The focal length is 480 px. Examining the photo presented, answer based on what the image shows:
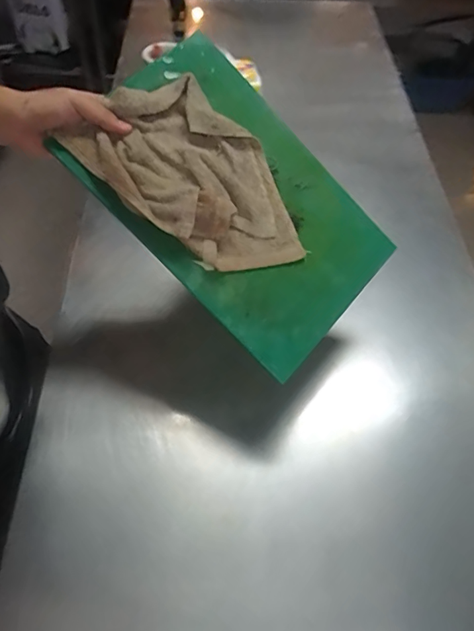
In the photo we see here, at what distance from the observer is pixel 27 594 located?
0.555 m

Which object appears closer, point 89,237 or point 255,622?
point 255,622

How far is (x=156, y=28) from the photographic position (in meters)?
1.292

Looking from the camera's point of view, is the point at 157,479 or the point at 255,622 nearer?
the point at 255,622

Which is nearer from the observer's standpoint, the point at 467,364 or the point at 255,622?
the point at 255,622

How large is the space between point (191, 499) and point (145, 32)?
1247 millimetres

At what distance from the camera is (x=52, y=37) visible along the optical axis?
2.106 metres

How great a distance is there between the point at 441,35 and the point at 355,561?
2.461m

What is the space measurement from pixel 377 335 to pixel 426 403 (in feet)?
0.413

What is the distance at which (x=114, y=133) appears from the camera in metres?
0.544

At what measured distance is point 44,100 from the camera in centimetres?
51.2

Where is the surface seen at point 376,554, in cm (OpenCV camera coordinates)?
(16.9, 29.1, 58.6)

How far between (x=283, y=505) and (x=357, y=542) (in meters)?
0.100

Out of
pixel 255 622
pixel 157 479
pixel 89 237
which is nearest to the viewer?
pixel 255 622

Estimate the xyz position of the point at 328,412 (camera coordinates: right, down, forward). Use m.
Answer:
(0.128, 0.137, 0.679)

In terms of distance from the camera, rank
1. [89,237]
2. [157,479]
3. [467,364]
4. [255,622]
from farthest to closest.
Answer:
1. [89,237]
2. [467,364]
3. [157,479]
4. [255,622]

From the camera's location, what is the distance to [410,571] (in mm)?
571

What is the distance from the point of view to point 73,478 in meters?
0.626

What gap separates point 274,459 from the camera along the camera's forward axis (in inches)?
25.75

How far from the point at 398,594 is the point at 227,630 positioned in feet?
0.661

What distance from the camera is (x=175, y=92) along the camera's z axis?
568mm

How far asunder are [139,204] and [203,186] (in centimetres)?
8.1

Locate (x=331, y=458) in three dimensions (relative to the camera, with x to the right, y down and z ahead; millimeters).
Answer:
(127, 192, 649)
